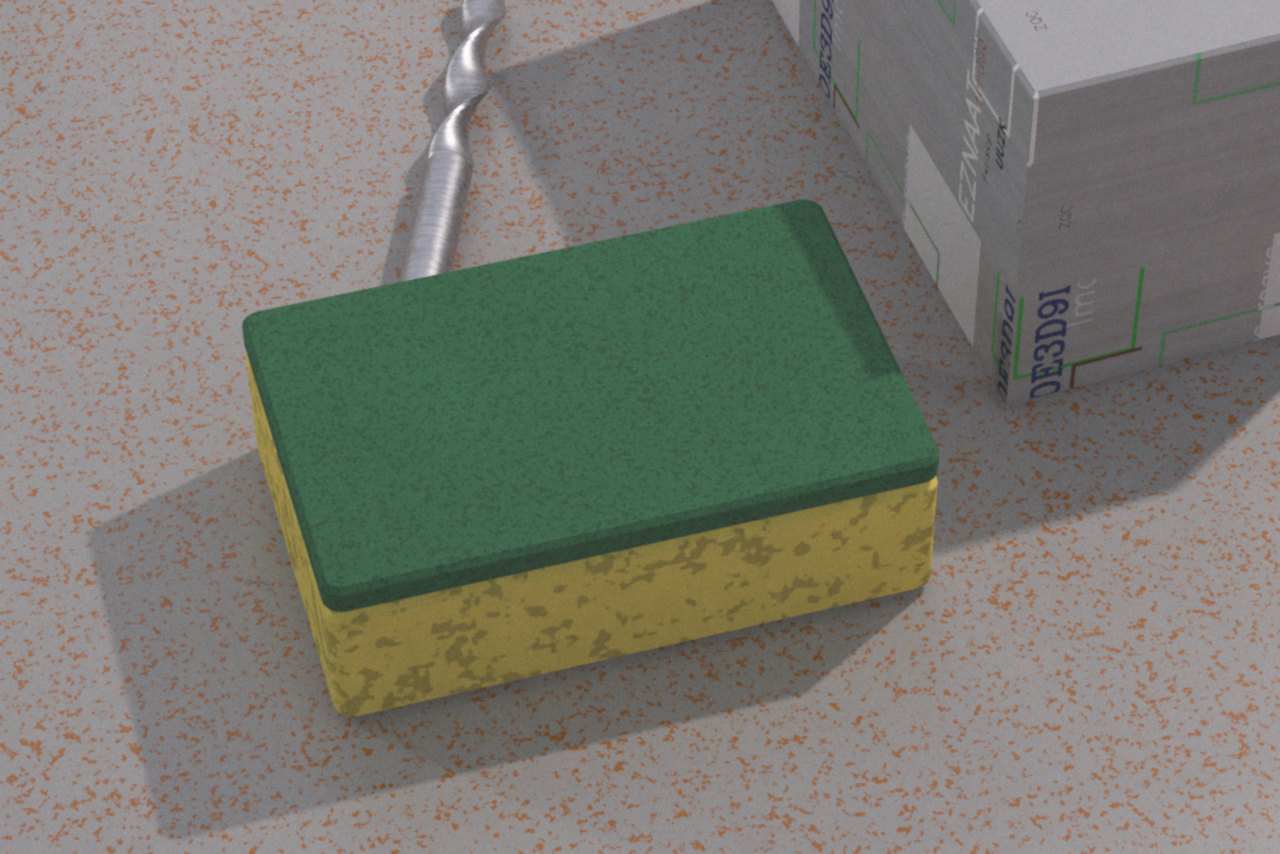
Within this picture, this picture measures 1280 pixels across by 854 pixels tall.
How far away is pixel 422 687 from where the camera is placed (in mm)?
595

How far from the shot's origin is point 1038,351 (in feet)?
2.094

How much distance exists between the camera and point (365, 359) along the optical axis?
0.609m

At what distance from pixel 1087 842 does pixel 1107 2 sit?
0.470ft

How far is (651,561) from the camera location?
1.932ft

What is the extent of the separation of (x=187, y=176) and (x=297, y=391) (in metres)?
0.102

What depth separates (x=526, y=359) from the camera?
0.609 metres

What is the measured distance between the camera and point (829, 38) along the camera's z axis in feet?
2.279

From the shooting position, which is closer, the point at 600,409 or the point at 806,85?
the point at 600,409

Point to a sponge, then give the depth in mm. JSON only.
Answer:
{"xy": [588, 454], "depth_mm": 593}

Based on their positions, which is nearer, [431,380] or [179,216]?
[431,380]

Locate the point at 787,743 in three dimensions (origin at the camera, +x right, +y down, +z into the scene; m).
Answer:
(0.024, 0.052, 0.593)

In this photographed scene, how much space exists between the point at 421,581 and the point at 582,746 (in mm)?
41

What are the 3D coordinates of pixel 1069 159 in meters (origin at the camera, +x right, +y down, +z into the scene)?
(0.073, -0.045, 0.606)

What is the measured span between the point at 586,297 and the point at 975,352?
3.16 inches

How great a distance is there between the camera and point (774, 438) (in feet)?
1.953

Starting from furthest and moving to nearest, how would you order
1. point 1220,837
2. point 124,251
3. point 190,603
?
point 124,251 > point 190,603 > point 1220,837

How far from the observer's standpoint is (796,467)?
0.590 metres
